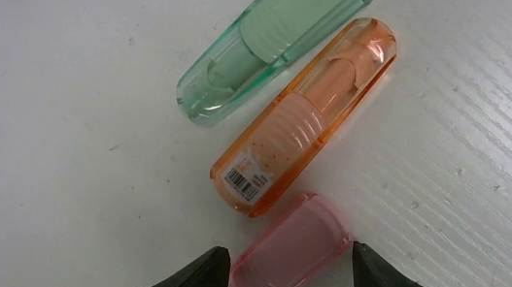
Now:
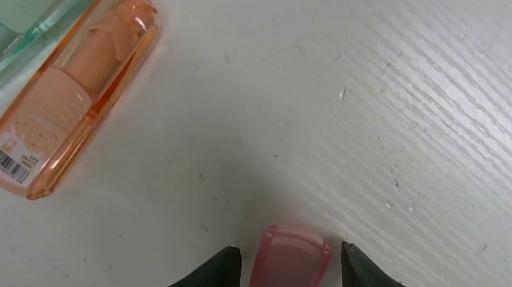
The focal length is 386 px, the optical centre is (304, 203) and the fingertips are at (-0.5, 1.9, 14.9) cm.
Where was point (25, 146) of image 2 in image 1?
[258, 167]
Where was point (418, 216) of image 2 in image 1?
out of view
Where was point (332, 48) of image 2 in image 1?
out of view
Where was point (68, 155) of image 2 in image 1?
[291, 176]
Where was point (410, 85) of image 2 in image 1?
out of view
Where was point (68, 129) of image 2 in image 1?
[300, 151]
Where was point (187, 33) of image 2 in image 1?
[416, 62]
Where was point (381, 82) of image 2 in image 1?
out of view
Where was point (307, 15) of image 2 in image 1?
out of view
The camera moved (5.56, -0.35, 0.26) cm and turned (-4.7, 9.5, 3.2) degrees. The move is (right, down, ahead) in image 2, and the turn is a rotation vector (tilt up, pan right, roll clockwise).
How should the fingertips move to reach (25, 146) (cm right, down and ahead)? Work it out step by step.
Same point in image 1: (258, 167)
Lens distortion: small
Corrected for the turn = (258, 167) rotated by (4.7, -9.5, -3.2) degrees = (187, 137)
Shift in x = 187 - 25 = 162 px
Pixels from centre = 187 - 304 = -117 px
Depth = (focal length * move right - pixels from centre * move ahead) / shift = (386 * 5.56 - (-117) * 0.26) / 162 = (2146.16 - (-30.42)) / 162 = 2176.58 / 162 = 13.4 cm
Right of the camera = (x - centre x) * depth / focal length = (25 - 304) * 13.4 / 386 = -9.7 cm
Down from the camera = (y - centre y) * depth / focal length = (146 - 203) * 13.4 / 386 = -2.0 cm
Offset = (right, down, depth) - fingertips = (-9.7, -2.0, 13.4) - (-0.5, 1.9, 14.9) = (-9.2, -3.9, -1.5) cm
Would closing now pinch that exact spot? no
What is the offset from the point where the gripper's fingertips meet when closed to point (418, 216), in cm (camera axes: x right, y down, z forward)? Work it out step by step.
Same point in image 1: out of view, so can't triangulate
Depth by eye: about 14.6 cm
Right of the camera = (x - centre x) * depth / focal length = (418 - 304) * 14.6 / 386 = 4.3 cm
Down from the camera = (y - centre y) * depth / focal length = (216 - 203) * 14.6 / 386 = 0.5 cm
Offset = (right, down, depth) - fingertips = (4.3, 0.5, 14.6) - (-0.5, 1.9, 14.9) = (4.8, -1.4, -0.3) cm
Would closing now pinch that exact spot? maybe
